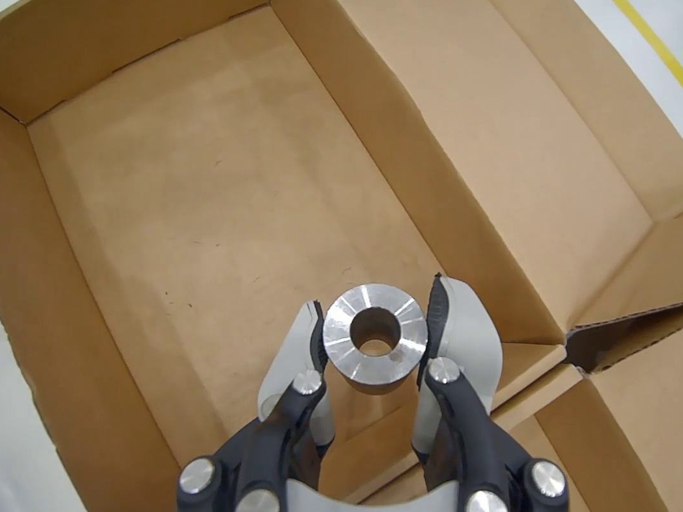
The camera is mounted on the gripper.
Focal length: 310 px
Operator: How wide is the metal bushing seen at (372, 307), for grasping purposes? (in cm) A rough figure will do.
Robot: Roughly 4 centimetres.
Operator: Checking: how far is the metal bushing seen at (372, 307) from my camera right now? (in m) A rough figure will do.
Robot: Roughly 0.11 metres.
